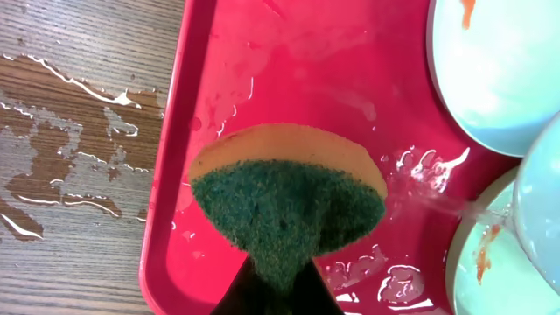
Looking through the camera, the sponge @ x=289, y=189 is about 7 centimeters away.
From where the picture was taken, the point at x=437, y=142 is about 21 centimeters away.
The tray @ x=289, y=79 and the point at x=440, y=192 are 15 centimeters apart.
Relative to the camera, the tray @ x=289, y=79 sits at a depth of 18 centimeters.
From the viewpoint of this photo, the point at x=262, y=236 is 7 centimeters away.
